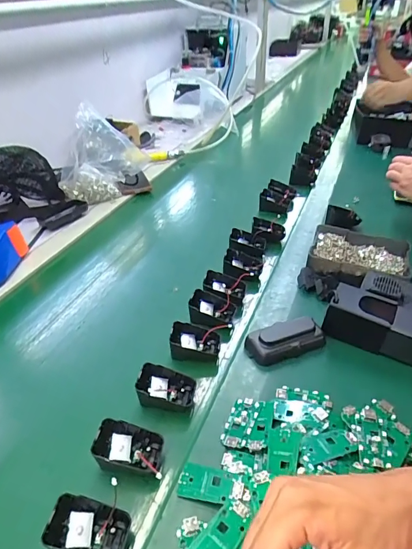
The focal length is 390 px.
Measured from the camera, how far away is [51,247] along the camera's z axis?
33.14 inches

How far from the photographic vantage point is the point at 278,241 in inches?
30.10

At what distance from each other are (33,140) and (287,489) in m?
1.451

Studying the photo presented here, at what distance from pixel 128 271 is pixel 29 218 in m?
0.308

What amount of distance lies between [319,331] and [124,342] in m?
0.305

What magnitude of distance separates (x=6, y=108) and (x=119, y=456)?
129.9cm

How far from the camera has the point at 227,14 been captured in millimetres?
1352

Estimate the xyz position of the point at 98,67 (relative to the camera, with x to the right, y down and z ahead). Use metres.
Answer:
(-0.338, -0.651, 1.231)

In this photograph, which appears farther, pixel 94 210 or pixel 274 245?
pixel 94 210

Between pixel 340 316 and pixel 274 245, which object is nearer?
pixel 340 316

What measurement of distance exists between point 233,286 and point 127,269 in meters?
0.205

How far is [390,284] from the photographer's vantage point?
1.868 ft

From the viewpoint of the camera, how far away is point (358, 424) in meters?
0.421

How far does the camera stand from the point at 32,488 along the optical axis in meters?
0.523

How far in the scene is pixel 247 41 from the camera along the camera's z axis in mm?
1285

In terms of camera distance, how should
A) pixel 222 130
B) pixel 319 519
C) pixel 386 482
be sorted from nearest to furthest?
pixel 319 519, pixel 386 482, pixel 222 130

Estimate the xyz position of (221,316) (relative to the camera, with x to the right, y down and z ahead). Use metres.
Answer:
(0.023, 0.062, 0.578)

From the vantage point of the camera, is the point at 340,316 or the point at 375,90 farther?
the point at 375,90

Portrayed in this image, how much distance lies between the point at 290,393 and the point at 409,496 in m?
0.233

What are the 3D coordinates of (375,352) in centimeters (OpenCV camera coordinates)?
(22.9, 10.5, 52.9)

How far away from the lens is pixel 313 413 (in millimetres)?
438

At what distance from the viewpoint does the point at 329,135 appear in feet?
4.193

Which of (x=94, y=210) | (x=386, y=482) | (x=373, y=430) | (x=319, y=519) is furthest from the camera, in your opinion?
(x=94, y=210)
